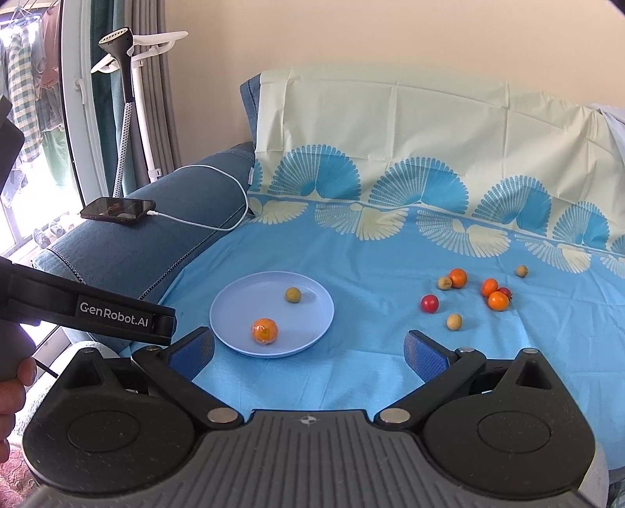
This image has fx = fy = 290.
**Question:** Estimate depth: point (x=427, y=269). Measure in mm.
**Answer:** Depth: 576 millimeters.

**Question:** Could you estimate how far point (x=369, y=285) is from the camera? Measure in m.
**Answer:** Estimated at 0.542 meters.

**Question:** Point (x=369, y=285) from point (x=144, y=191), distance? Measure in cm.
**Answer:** Looks like 51.7 centimeters.

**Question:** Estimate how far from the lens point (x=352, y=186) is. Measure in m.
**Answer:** Estimated at 0.786 meters.

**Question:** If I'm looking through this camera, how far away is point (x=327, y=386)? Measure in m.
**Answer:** Looks like 0.358 meters.

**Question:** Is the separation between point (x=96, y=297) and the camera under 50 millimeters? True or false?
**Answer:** false

